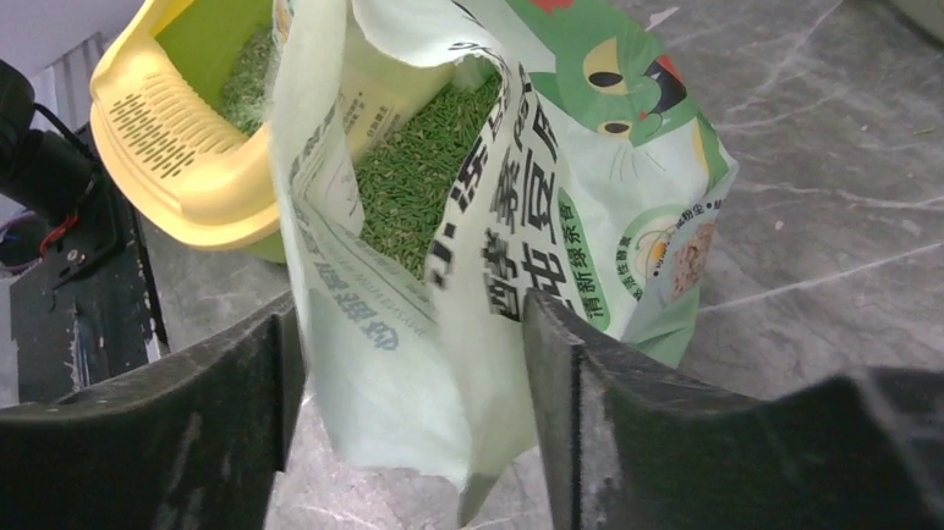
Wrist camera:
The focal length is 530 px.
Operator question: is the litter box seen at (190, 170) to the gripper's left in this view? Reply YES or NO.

YES

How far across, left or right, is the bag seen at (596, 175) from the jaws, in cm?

right: 6.4cm

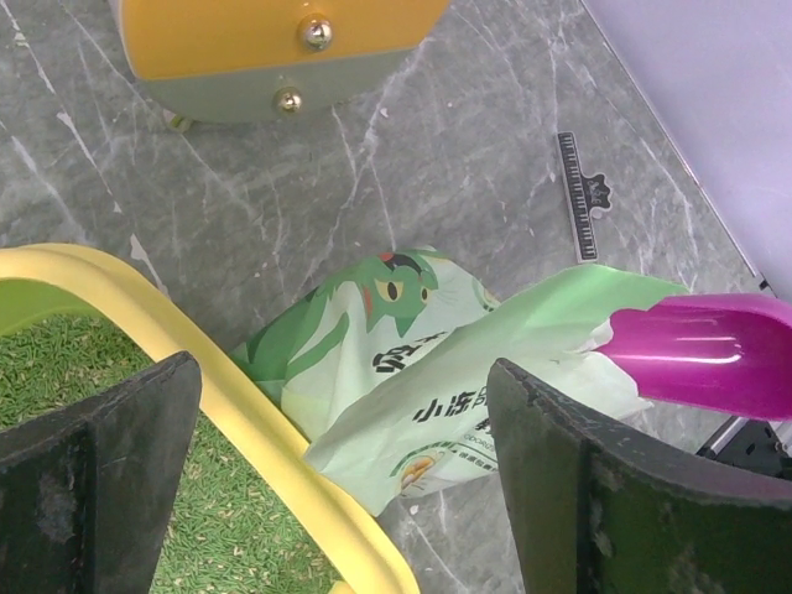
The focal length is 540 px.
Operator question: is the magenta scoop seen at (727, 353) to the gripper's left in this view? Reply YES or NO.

NO

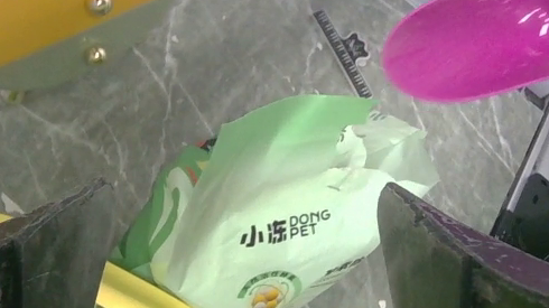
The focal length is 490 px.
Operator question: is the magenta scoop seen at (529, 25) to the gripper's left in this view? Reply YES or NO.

NO

